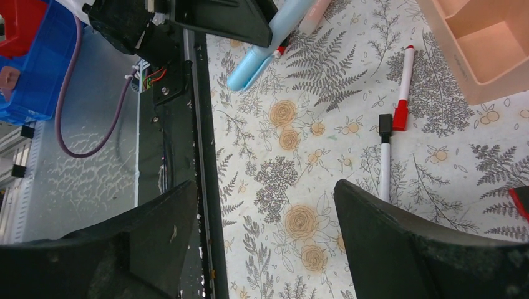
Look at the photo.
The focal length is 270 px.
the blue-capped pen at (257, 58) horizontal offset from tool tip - 0.6 centimeters to the left
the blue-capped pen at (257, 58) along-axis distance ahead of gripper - 10.8 centimeters
